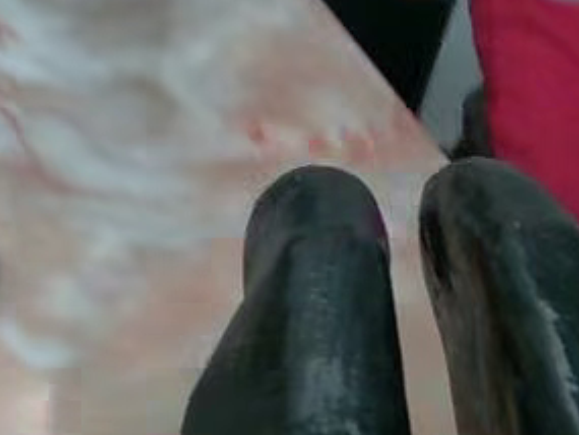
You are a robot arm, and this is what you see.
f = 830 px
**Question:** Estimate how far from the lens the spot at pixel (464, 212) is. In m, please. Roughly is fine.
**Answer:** 0.09 m.

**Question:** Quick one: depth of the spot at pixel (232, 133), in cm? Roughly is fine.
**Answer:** 32 cm.

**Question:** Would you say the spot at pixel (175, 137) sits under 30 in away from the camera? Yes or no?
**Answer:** Yes.

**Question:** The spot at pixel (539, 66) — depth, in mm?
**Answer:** 863 mm.

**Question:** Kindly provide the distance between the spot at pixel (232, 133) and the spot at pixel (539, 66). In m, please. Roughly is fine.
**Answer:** 0.62 m.

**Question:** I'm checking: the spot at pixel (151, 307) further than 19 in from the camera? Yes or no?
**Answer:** No.

